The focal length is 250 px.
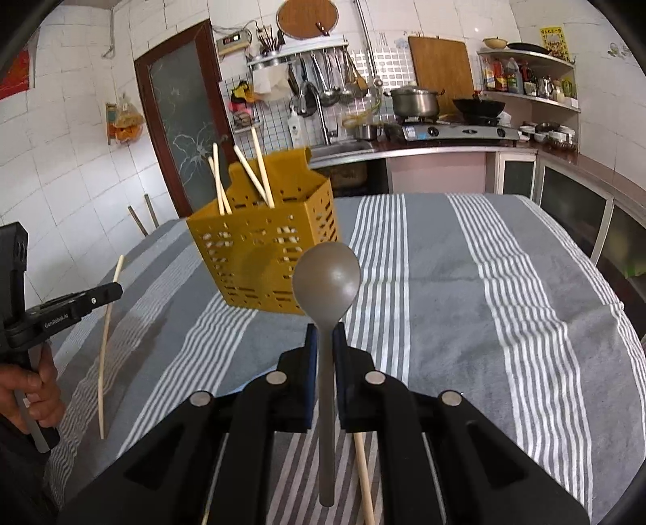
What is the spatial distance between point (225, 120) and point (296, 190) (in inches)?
57.49

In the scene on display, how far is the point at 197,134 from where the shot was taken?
1346mm

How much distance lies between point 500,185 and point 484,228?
3.190 ft

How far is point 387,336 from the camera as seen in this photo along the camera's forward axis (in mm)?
224

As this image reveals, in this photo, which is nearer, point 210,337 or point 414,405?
point 414,405

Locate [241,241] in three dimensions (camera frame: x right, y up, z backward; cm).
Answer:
(-8.1, 2.4, -23.6)

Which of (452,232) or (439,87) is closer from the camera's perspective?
(452,232)

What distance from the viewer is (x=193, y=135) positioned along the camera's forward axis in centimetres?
134.7

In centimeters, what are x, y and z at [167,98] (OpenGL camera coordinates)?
(-107.3, 114.8, -116.4)

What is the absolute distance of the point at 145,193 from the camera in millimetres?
1527

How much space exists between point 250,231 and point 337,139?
50.77 inches

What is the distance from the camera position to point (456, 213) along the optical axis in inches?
15.12

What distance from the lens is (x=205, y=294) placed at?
0.339 metres

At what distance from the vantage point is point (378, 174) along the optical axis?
1057 mm

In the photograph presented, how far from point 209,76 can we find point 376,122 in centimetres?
110.8

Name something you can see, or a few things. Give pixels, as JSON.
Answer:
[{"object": "grey-brown spoon", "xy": [326, 279]}]

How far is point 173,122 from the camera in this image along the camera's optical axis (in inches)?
50.17
